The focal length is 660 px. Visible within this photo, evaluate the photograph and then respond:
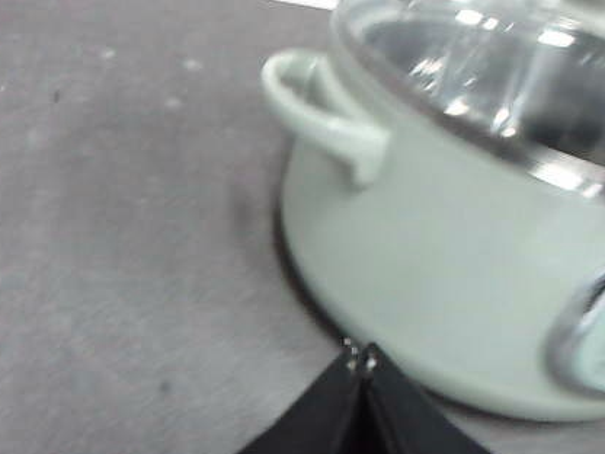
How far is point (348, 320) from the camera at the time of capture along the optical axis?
30.7 cm

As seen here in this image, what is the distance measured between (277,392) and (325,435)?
8.48 inches

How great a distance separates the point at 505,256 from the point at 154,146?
0.276m

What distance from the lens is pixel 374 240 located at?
27.9cm

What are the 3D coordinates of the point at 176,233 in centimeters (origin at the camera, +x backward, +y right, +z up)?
(-38.0, -7.0, -0.4)

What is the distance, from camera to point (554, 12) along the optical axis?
286 mm

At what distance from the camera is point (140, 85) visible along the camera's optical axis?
512 mm

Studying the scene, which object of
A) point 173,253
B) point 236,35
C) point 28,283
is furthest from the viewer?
point 236,35

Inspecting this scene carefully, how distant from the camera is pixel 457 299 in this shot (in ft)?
0.858

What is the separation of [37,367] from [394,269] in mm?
157

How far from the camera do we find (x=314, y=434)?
0.093 m

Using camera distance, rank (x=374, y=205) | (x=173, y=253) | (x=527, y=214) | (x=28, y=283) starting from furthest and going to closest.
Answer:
(x=173, y=253)
(x=28, y=283)
(x=374, y=205)
(x=527, y=214)

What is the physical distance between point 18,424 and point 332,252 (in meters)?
0.144

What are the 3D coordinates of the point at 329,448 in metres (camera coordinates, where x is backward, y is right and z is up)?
(-0.090, 0.004, -0.030)

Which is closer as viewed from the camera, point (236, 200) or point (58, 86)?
point (236, 200)

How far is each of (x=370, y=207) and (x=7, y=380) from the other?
0.165m

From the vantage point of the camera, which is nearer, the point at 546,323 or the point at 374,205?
the point at 546,323

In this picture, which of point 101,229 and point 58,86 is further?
point 58,86

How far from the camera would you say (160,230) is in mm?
380

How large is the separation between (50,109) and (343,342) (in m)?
0.263

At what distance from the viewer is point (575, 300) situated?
242mm

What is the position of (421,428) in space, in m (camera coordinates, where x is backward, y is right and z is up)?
(-0.093, 0.017, -0.029)

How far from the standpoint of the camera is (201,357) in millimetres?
312
